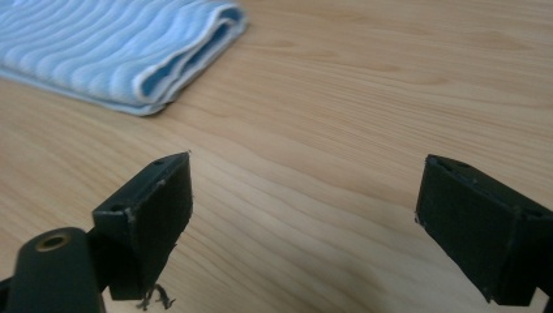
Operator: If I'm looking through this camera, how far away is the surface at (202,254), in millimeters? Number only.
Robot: 132
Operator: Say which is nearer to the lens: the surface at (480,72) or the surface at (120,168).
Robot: surface at (120,168)
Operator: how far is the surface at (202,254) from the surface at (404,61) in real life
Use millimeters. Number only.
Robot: 192
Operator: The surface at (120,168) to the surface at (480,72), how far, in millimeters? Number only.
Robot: 248
